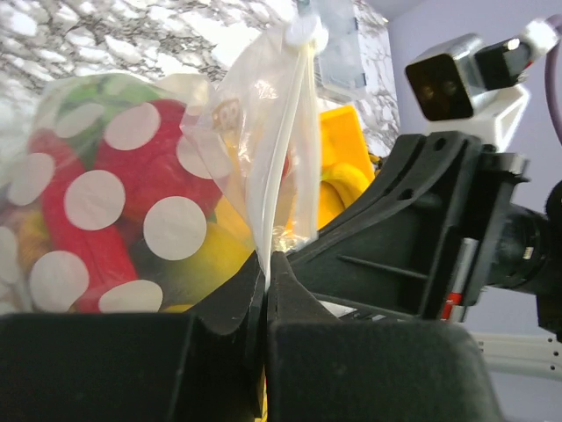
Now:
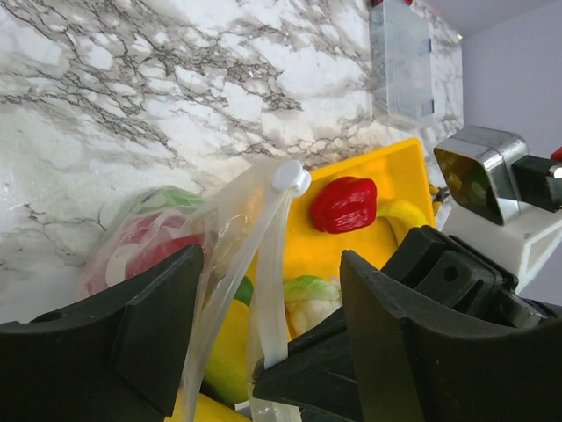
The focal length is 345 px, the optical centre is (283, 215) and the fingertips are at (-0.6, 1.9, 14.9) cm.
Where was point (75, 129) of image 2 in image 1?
[3, 94]
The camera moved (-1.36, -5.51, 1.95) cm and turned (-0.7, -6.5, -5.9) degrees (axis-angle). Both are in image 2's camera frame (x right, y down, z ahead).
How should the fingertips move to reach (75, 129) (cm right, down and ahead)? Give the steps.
Match in image 1: (3, 94)
Lens distortion: small
Without the rotation = (3, 94) rotated by (0.7, 6.5, 5.9) degrees = (74, 75)
Shift in y = 75 - 129 = -54 px
Pixels from centre = 75 - 215 = -140 px
Depth = (focal length * move down - pixels from centre * move ahead) / shift = (345 * (-5.51) - (-140) * 1.95) / (-54) = (-1900.95 - (-273)) / (-54) = -1627.95 / (-54) = 30.1 cm
Right of the camera: about -18.3 cm
Down from the camera: about -7.6 cm
From the fingertips = (right, down, depth) - fingertips = (-18.3, -7.6, 30.1) - (-0.6, 1.9, 14.9) = (-17.7, -9.5, 15.2) cm
If I closed now, would that point be between the fingertips? no
